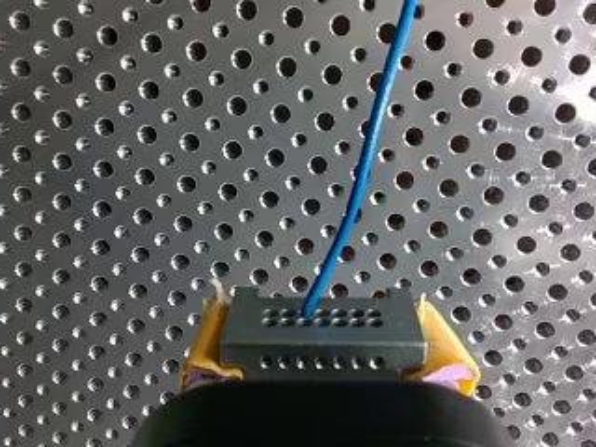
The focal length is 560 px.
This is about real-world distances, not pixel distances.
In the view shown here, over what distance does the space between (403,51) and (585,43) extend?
0.242ft

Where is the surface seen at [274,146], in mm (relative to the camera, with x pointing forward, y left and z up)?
(257, 11, 35)

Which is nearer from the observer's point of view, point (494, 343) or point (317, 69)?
point (317, 69)

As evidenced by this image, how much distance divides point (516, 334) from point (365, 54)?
0.494ft

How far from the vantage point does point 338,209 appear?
26.2 cm

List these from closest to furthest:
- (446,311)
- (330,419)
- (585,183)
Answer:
(330,419) → (585,183) → (446,311)

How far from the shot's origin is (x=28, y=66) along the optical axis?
264mm

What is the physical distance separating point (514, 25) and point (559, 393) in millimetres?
177

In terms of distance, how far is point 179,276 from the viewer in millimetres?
282

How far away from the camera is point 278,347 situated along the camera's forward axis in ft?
0.370

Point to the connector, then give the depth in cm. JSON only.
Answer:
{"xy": [323, 323], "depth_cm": 11.7}

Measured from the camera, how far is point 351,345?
112mm

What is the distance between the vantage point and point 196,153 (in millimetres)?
262

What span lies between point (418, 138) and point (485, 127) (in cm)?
2.9

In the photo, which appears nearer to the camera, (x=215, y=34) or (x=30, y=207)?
(x=215, y=34)

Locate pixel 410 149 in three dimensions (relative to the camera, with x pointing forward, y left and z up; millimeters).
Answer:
(250, -50, 33)

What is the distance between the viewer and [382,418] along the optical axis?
7.3cm

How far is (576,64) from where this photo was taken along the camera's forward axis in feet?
0.770
